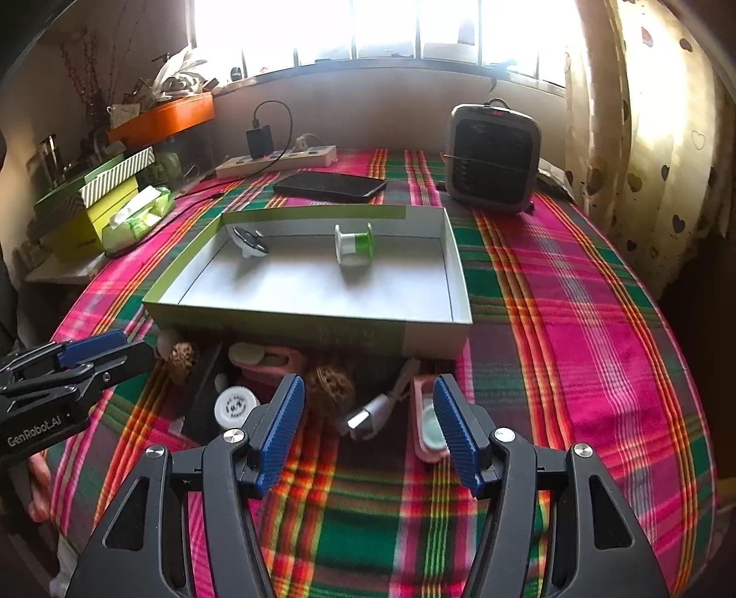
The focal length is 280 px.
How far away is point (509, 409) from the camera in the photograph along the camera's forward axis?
14.6 cm

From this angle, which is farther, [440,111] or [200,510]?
[440,111]

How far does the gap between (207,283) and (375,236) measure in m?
0.171

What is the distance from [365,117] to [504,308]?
542mm

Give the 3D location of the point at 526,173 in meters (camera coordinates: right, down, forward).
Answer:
(0.188, -0.157, 0.263)

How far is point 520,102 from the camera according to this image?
431 mm

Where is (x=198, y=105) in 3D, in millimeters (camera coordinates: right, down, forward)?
(-382, -464, 435)

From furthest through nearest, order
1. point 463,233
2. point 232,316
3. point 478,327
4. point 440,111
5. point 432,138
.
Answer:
point 432,138 > point 440,111 > point 463,233 > point 478,327 > point 232,316

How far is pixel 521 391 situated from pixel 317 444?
0.416 feet

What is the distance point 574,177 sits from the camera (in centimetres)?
40.6

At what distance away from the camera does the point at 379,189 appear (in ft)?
1.175

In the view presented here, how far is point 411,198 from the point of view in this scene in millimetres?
349

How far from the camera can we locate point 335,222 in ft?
0.889

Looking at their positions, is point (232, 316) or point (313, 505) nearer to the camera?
point (313, 505)

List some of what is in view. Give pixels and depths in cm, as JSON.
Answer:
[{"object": "plaid-covered tabletop", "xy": [575, 285], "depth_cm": 21.9}, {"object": "white round cap", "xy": [237, 407], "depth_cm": 13.7}, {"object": "shallow open white cardboard box", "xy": [299, 318], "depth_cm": 15.9}, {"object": "black smartphone", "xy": [329, 186], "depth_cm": 36.3}, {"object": "beige power strip", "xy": [276, 161], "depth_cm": 47.1}, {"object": "grey cube-shaped fan", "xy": [492, 157], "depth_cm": 27.2}]

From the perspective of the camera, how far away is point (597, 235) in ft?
0.962

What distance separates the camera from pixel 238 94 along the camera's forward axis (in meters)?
0.498

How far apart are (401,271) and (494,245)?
4.40 inches
